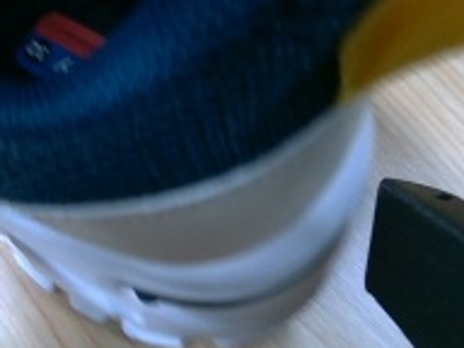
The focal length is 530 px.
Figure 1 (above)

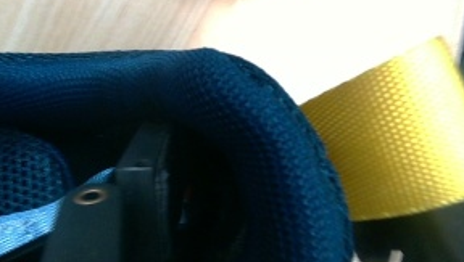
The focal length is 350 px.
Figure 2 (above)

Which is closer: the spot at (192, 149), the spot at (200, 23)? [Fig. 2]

the spot at (192, 149)

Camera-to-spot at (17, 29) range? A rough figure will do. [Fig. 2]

148mm

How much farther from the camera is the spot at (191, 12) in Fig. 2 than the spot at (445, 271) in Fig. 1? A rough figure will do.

82mm

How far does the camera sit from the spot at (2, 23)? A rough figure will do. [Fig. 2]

148mm

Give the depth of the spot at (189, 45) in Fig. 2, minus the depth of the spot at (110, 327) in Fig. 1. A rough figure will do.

37mm

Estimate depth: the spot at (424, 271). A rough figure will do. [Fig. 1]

87mm

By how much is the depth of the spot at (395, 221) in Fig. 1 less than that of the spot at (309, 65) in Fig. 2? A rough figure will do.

75mm

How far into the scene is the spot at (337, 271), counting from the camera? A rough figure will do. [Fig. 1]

138mm

